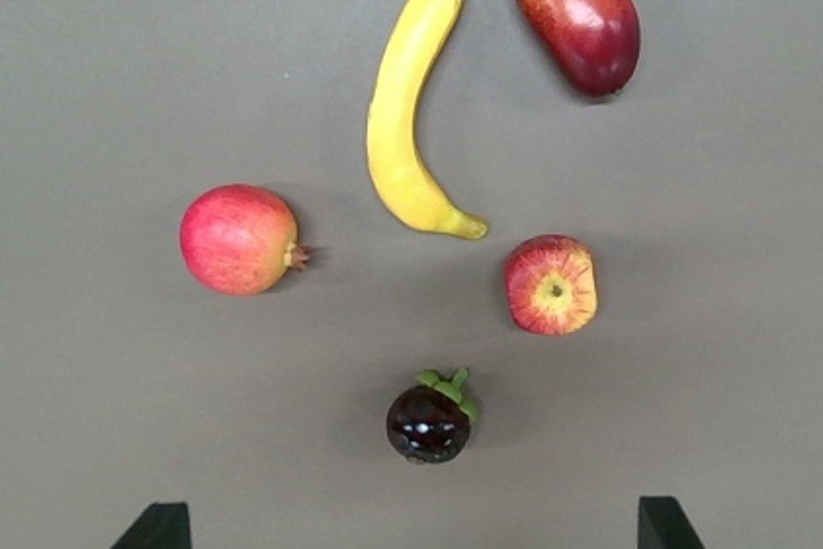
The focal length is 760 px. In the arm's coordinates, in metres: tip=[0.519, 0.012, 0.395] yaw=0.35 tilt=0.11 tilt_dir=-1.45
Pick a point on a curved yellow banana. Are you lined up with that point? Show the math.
Curved yellow banana: pixel (407, 188)
Going straight down, the gripper lands at: (466, 213)
Error right in the image ≈ -0.041 m
Error up in the image ≈ 0.020 m
Image right, in the arm's axes = (cos(yaw), sin(yaw)) = (cos(0.35), sin(0.35)) = (0.939, 0.343)
Image up, in the arm's axes = (-sin(yaw), cos(yaw)) = (-0.343, 0.939)
Move = error right · image right + error up · image up = -0.041 · (0.939, 0.343) + 0.020 · (-0.343, 0.939) = (-0.045, 0.005) m
Goal = tip + move = (0.519, 0.012) + (-0.045, 0.005) = (0.474, 0.017) m
Length of the move = √((-0.045)² + 0.005²) = 0.045 m
Lined up (within 0.02 m)? 0.045 ≥ 0.02, so no
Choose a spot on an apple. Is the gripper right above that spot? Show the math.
Apple: pixel (550, 280)
Going straight down, the gripper lands at: (466, 213)
Error right in the image ≈ 0.056 m
Error up in the image ≈ -0.039 m
Image right, in the arm's axes = (cos(yaw), sin(yaw)) = (cos(0.35), sin(0.35)) = (0.939, 0.343)
Image up, in the arm's axes = (-sin(yaw), cos(yaw)) = (-0.343, 0.939)
Move = error right · image right + error up · image up = 0.056 · (0.939, 0.343) + (-0.039) · (-0.343, 0.939) = (0.066, -0.017) m
Goal = tip + move = (0.519, 0.012) + (0.066, -0.017) = (0.585, -0.005) m
Length of the move = √(0.066² + (-0.017)²) = 0.068 m
Lined up (within 0.02 m)? 0.068 ≥ 0.02, so no
